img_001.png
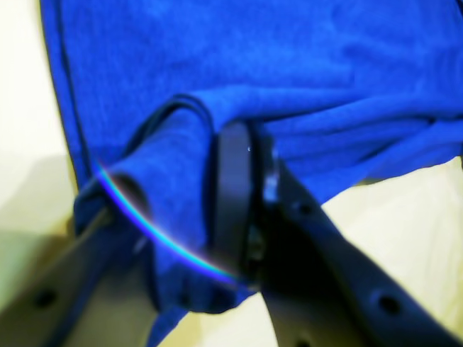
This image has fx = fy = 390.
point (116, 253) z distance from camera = 76 millimetres
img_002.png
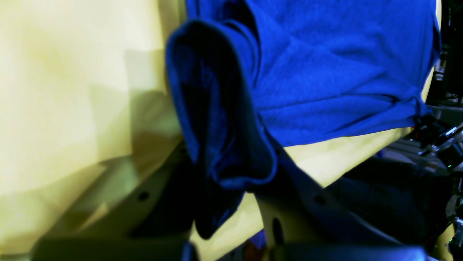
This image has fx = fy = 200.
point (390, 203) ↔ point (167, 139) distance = 855 millimetres
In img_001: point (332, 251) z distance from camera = 73 millimetres
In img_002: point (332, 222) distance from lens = 53 millimetres
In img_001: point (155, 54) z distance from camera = 149 millimetres
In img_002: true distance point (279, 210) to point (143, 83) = 84 millimetres
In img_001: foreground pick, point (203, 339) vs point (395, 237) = point (203, 339)
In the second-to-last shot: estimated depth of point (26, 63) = 116 millimetres
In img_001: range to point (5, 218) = 107 millimetres
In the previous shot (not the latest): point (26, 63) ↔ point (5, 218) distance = 47 millimetres
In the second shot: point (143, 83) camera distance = 96 millimetres
